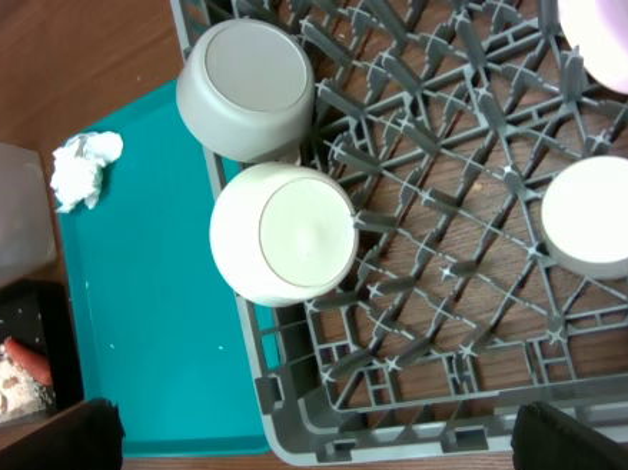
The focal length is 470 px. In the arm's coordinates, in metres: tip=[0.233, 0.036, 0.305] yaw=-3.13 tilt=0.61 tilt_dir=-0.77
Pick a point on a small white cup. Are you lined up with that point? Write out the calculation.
Small white cup: pixel (283, 235)
Going straight down, the gripper lands at: (490, 294)
Error right in the image: about -0.129 m
Error up in the image: about 0.046 m
Image right, in the arm's axes = (cos(yaw), sin(yaw)) = (cos(-3.13), sin(-3.13)) = (-1.000, -0.012)
Image up, in the arm's axes = (-sin(yaw), cos(yaw)) = (0.012, -1.000)
Move = error right * image right + error up * image up = -0.129 * (-1.000, -0.012) + 0.046 * (0.012, -1.000) = (0.130, -0.044) m
Target = tip + move = (0.233, 0.036) + (0.130, -0.044) = (0.363, -0.008) m
Length of the move = sqrt(0.130^2 + (-0.044)^2) = 0.137 m
Lined up (within 0.02 m)? 0.137 >= 0.02, so no
